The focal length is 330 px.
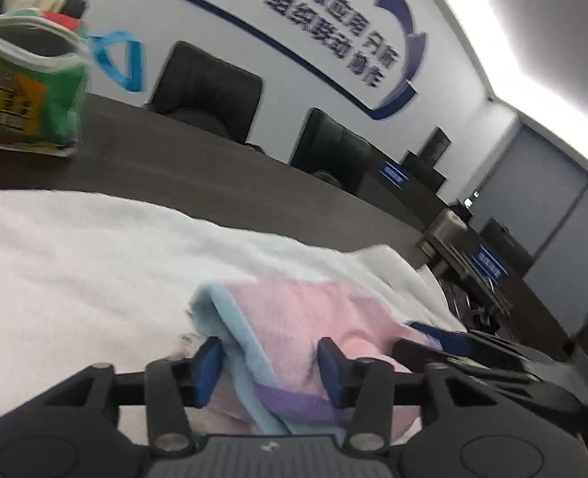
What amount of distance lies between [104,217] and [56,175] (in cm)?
10.2

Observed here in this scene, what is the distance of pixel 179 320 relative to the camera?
0.812ft

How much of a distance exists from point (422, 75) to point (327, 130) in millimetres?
2299

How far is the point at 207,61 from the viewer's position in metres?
1.249

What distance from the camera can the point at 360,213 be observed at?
1.008m

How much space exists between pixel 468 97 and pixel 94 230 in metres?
4.499

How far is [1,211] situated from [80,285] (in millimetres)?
105

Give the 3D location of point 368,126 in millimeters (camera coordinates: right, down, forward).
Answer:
(762, -1143, 3189)

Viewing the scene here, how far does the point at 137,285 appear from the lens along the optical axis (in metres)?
0.248

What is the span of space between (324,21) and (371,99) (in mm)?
961

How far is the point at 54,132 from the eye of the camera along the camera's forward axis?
296 millimetres

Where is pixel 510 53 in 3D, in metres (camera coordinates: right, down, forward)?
(2.484, -2.162, 2.744)

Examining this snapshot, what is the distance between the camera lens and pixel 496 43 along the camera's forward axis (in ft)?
8.924

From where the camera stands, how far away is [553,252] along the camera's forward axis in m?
3.115

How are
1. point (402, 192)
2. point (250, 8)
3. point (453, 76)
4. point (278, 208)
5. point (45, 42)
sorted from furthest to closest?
point (453, 76), point (402, 192), point (250, 8), point (278, 208), point (45, 42)

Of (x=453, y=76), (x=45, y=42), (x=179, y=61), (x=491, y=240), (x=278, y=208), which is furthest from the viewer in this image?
(x=453, y=76)

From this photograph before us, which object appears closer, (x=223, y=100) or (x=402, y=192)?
(x=223, y=100)

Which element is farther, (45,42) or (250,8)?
(250,8)

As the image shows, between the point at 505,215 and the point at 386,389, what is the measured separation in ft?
14.520

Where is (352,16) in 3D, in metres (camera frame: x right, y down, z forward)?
(0.521, -1.873, 2.307)

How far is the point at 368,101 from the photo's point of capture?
2977 millimetres

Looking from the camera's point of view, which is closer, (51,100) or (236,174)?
(51,100)

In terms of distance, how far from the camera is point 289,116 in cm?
270.7
